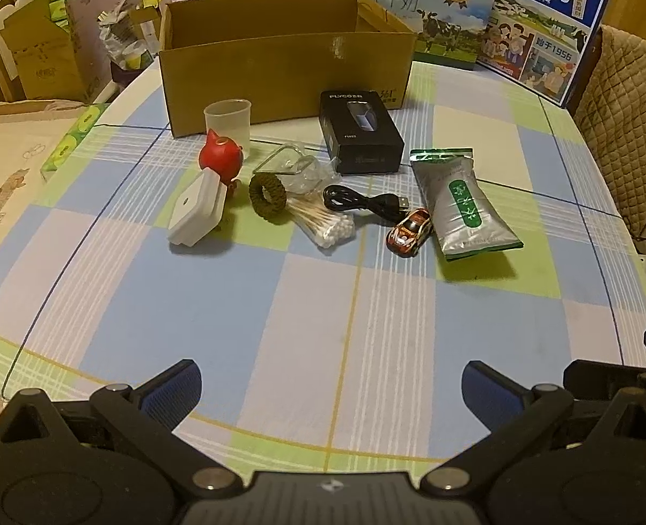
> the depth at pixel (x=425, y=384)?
approximately 310 mm
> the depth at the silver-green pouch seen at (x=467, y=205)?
approximately 381 mm
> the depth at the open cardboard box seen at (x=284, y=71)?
approximately 466 mm
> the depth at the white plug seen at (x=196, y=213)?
approximately 337 mm
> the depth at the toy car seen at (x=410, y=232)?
approximately 396 mm
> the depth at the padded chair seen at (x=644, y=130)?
approximately 730 mm
